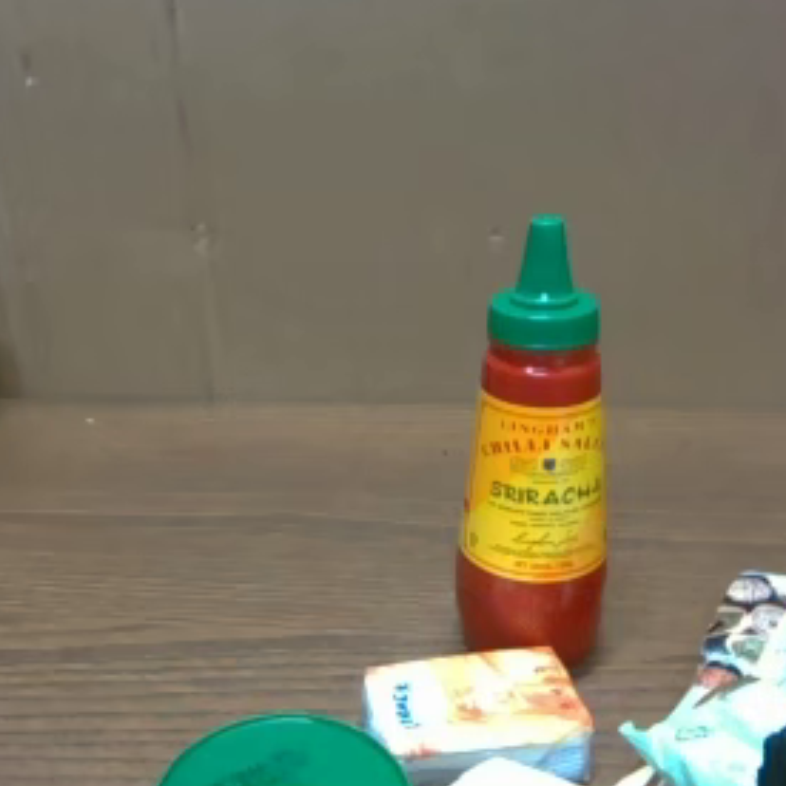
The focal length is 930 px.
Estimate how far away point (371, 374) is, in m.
0.631
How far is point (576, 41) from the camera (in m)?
0.526
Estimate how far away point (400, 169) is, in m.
0.571
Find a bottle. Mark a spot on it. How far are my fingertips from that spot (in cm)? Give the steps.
Where the fingertips would meet: at (317, 765), depth ≈ 9.5 cm
Bottle: at (533, 516), depth ≈ 35.5 cm
Forward = object depth − fingertip depth = 35.5 − 9.5 = 26.0 cm
Right of the fingertips ≈ 8.3 cm
Down from the fingertips ≈ 0.0 cm
Straight-line distance = √(forward² + right² + down²) = √(26.0² + 8.3² + 0.0²) = 27.3 cm
